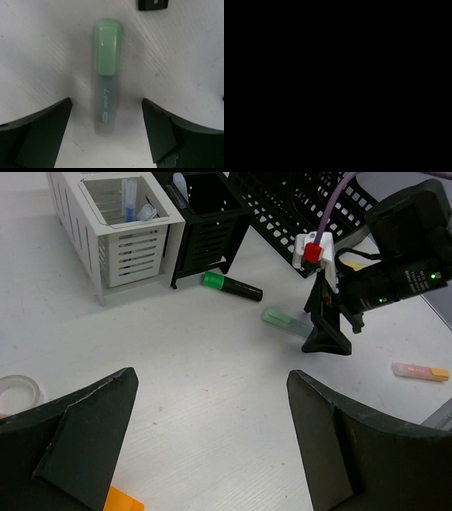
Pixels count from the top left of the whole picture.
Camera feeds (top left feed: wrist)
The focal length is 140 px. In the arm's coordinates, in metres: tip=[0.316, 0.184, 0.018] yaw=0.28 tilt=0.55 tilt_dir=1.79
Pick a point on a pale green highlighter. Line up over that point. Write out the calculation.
Pale green highlighter: pixel (106, 84)
Going straight down, the gripper lands at: (106, 101)
Offset right in the image: about 0.001 m
Offset up in the image: about 0.024 m
Image right, in the arm's axes = (cos(yaw), sin(yaw)) = (cos(0.28), sin(0.28)) = (0.961, 0.276)
Image up, in the arm's axes = (-sin(yaw), cos(yaw)) = (-0.276, 0.961)
Move = offset right * image right + offset up * image up = 0.001 * (0.961, 0.276) + 0.024 * (-0.276, 0.961) = (-0.006, 0.023) m
Goal = tip + move = (0.316, 0.184) + (-0.006, 0.023) = (0.310, 0.207) m
Length of the move = sqrt((-0.006)^2 + 0.023^2) = 0.024 m
Already lined up (within 0.02 m)? 0.024 >= 0.02, so no
